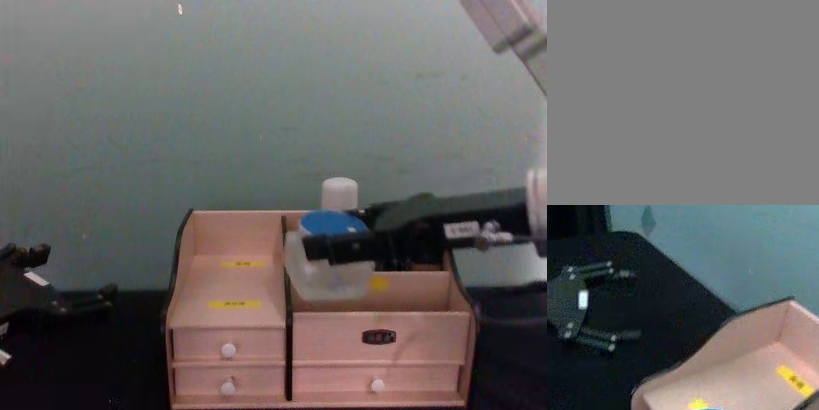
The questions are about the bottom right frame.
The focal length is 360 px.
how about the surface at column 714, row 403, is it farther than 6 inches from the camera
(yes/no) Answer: yes
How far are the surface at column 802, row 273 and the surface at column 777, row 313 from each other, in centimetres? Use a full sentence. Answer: The distance separating the surface at column 802, row 273 and the surface at column 777, row 313 is roughly 12.7 centimetres.
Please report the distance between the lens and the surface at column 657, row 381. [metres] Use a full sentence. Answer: Measured from the camera, the surface at column 657, row 381 is 0.328 metres away.
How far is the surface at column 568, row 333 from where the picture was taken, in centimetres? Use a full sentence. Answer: The estimated depth of the surface at column 568, row 333 from the camera is 33.5 centimetres.
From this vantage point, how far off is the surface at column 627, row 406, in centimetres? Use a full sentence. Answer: Along the camera's viewing axis, the surface at column 627, row 406 is 41.7 centimetres out.
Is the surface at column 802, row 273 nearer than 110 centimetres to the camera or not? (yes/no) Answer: yes
